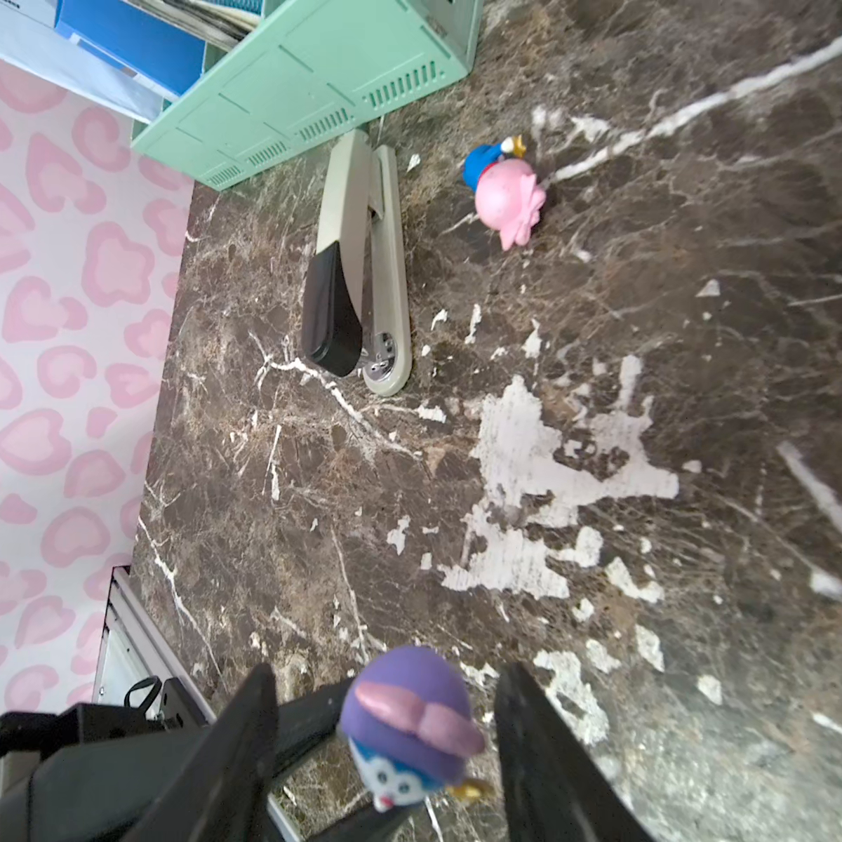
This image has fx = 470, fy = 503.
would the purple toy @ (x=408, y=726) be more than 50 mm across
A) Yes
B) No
B
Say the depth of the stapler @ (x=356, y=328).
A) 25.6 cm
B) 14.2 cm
A
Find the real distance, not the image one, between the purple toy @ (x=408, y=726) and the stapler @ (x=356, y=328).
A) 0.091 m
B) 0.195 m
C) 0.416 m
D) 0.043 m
B
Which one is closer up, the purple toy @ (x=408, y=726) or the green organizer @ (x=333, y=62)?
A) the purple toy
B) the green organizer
A
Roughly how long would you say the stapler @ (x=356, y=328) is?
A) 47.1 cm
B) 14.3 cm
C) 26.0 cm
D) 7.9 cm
B
